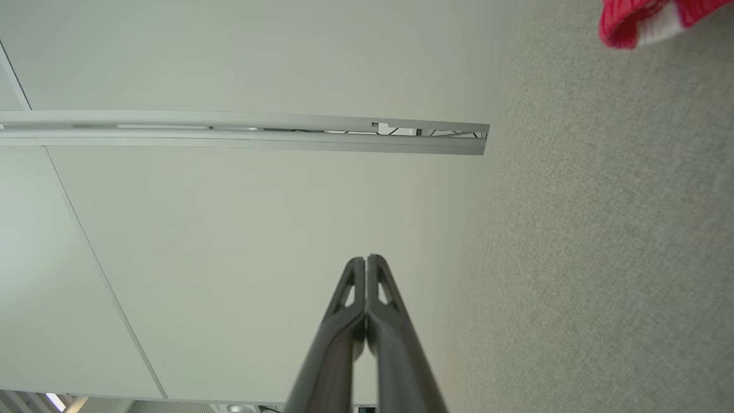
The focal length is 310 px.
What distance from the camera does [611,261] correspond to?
0.167 meters

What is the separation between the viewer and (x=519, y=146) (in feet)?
0.939

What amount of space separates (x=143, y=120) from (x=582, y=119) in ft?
2.572

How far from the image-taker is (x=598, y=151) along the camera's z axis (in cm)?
18.6

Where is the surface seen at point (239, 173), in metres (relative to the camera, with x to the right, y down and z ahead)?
(-0.288, -0.075, 0.705)

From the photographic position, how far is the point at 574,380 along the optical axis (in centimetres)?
18.3

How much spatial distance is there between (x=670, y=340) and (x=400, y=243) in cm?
65.5

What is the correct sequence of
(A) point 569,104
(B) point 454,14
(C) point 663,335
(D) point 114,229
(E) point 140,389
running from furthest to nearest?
(E) point 140,389 > (D) point 114,229 > (B) point 454,14 > (A) point 569,104 > (C) point 663,335

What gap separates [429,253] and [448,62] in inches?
17.12

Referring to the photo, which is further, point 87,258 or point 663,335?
point 87,258

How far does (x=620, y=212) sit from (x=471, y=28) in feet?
1.833

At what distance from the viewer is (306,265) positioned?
0.799m

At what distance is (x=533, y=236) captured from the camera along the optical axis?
9.70 inches

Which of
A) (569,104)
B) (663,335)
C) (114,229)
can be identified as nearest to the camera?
(663,335)

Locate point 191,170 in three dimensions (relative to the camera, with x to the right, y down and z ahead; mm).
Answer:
(-396, -81, 698)

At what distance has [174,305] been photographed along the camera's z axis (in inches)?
32.74

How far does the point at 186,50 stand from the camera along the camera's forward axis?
62.8 cm

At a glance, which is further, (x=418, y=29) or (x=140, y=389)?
(x=140, y=389)

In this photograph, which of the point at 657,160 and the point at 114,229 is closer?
the point at 657,160

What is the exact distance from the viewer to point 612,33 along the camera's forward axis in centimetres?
13.7

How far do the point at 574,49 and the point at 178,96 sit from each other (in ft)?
2.320

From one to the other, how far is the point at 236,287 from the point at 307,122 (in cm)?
47.8

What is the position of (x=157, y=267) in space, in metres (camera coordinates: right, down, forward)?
(-0.551, 0.158, 0.785)
